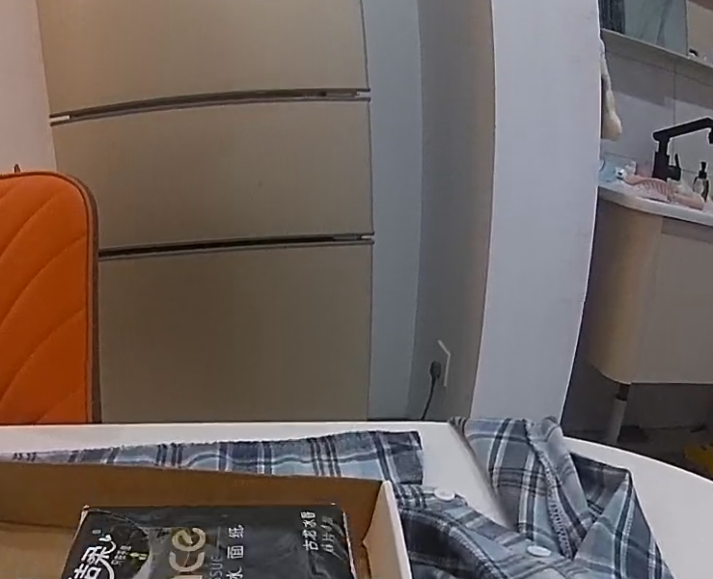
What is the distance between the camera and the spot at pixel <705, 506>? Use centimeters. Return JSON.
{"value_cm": 33.6}
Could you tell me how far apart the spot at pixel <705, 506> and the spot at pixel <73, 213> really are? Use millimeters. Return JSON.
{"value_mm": 493}
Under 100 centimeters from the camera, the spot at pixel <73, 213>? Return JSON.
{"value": true}
